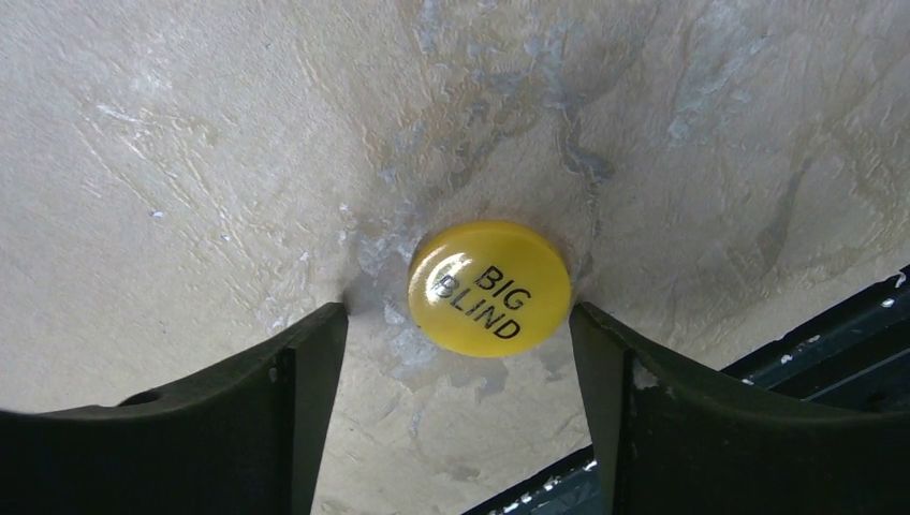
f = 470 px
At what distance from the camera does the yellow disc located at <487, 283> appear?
~14.0 cm
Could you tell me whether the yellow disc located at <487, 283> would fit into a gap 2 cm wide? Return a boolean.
false
